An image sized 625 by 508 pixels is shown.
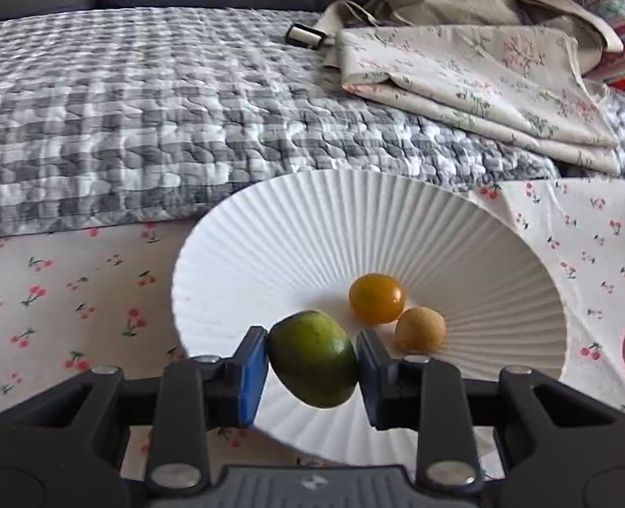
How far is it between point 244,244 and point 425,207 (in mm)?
127

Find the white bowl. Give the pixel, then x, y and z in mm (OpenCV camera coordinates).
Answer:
(475, 209), at (111, -29, 305)

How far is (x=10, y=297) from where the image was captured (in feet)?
0.843

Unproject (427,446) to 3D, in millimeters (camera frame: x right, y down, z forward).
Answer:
(19, 31, 70)

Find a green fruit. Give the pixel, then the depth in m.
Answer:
(311, 359), 0.137 m

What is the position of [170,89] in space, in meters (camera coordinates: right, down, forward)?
(-0.118, -0.136, 0.359)

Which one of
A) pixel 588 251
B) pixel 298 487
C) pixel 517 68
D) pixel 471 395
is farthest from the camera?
pixel 517 68

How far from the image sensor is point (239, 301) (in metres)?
0.248

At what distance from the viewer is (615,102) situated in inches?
20.19

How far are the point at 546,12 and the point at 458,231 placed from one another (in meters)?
0.459

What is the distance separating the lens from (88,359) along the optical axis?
9.16 inches

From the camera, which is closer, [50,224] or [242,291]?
[242,291]

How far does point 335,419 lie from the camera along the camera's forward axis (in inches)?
7.72

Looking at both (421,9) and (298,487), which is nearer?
(298,487)

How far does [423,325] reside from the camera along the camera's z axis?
0.244m

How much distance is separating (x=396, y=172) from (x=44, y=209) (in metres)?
0.266

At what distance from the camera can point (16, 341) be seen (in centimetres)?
23.3

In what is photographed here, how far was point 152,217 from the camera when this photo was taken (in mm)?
312

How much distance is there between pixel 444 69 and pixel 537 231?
226mm
